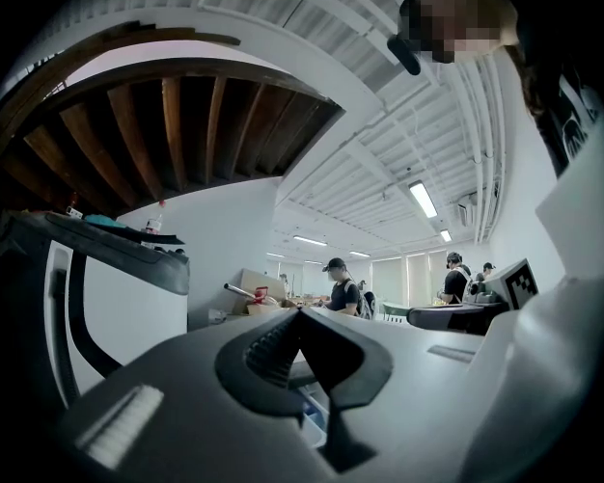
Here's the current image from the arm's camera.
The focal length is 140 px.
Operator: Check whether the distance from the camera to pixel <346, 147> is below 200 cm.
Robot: yes
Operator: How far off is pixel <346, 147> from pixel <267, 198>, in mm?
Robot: 1204
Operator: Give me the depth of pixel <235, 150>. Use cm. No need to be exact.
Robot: 115
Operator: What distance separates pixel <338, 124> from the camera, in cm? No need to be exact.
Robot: 113
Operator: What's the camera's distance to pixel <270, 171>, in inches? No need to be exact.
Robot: 73
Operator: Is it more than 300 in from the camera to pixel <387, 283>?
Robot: no
